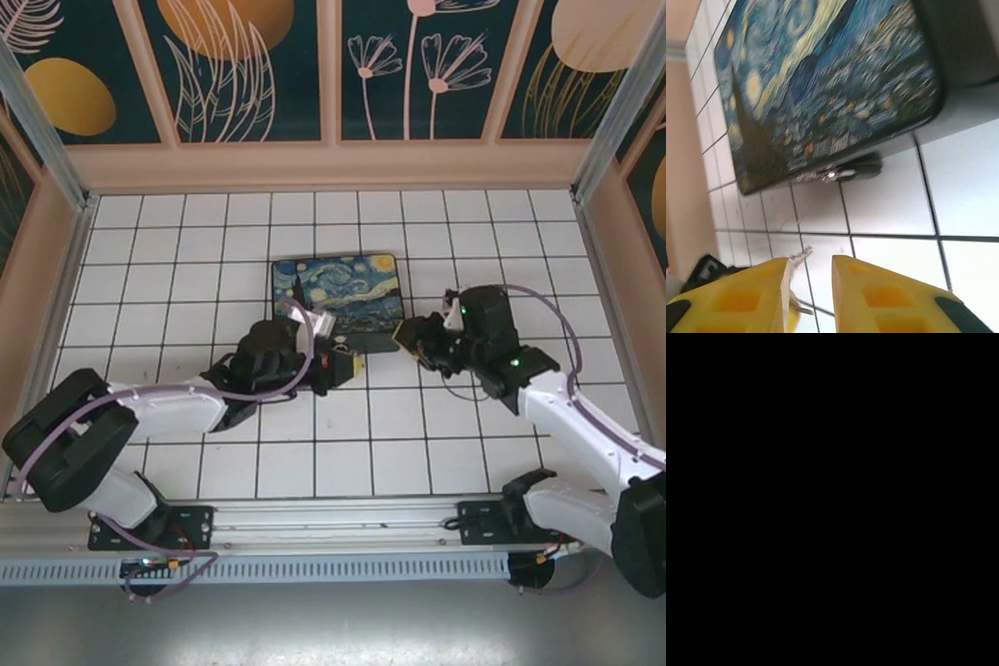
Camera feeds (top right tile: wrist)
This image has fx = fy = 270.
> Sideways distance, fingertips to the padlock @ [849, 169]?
Seen from the wrist camera, the padlock @ [849, 169] is offset from the fingertips by 34 mm to the right.
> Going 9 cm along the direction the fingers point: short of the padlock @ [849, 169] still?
yes
